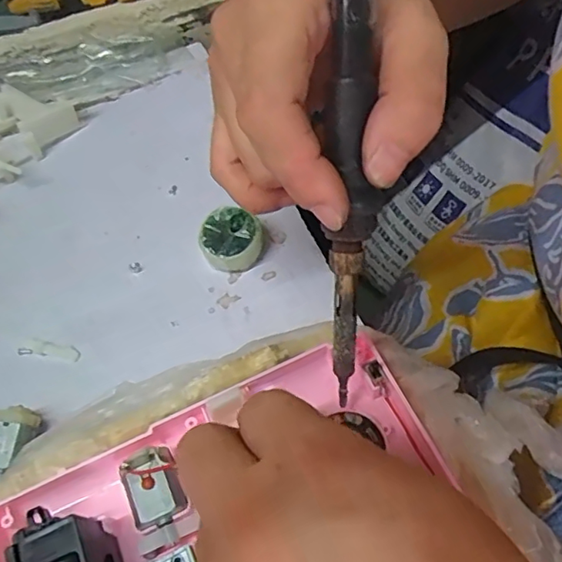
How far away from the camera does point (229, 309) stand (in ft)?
0.952

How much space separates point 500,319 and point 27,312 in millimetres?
258

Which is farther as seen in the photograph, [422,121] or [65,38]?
[65,38]

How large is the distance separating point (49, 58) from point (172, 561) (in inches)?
13.28

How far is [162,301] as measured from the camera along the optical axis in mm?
295

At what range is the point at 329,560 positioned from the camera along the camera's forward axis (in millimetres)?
124

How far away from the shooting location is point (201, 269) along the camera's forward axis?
0.991 feet

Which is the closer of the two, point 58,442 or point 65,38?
point 58,442

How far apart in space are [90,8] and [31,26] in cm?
4.4

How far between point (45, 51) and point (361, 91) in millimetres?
296

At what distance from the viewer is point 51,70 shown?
1.248 ft

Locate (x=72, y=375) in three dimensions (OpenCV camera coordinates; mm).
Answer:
(-104, 47, 277)

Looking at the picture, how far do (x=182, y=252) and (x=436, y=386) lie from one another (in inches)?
6.20

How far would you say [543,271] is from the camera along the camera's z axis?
0.923 feet

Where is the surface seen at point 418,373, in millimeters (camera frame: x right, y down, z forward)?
(56, 38, 228)

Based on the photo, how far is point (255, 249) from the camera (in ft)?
0.966

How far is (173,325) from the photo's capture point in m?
0.288

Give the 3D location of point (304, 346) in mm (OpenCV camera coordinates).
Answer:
(10, 28, 232)

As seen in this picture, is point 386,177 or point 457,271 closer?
point 386,177

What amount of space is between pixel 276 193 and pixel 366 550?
0.138 metres

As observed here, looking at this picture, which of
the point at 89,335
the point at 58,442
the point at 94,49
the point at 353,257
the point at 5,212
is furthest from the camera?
the point at 94,49

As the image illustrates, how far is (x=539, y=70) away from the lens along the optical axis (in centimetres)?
71.8

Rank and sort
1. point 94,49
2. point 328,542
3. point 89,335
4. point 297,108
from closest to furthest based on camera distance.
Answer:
point 328,542 → point 297,108 → point 89,335 → point 94,49
